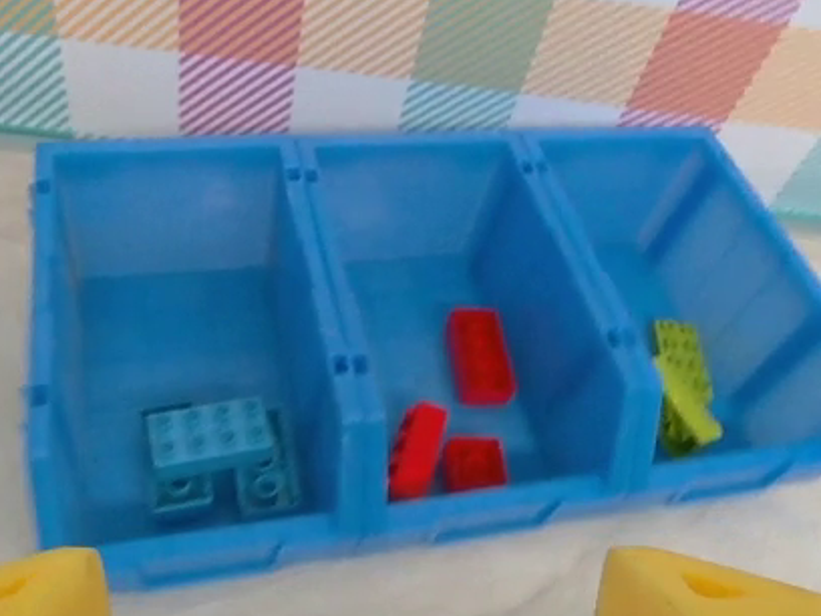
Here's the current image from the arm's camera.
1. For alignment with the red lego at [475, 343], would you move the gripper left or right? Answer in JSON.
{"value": "right"}
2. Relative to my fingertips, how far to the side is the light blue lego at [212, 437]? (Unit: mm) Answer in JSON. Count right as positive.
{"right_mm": -72}
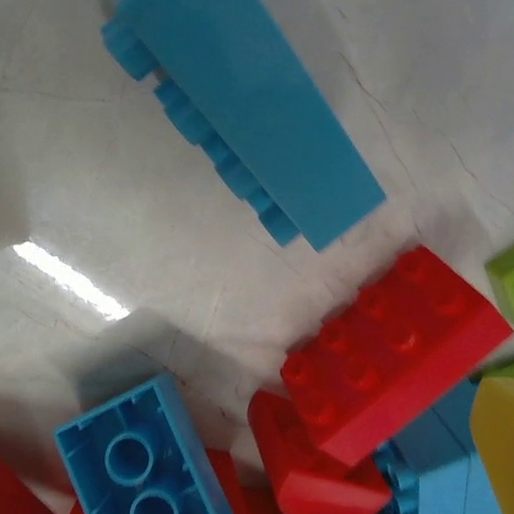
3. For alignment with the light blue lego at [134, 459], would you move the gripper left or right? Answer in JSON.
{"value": "left"}
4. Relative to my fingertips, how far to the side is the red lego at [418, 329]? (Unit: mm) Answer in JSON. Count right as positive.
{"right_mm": 53}
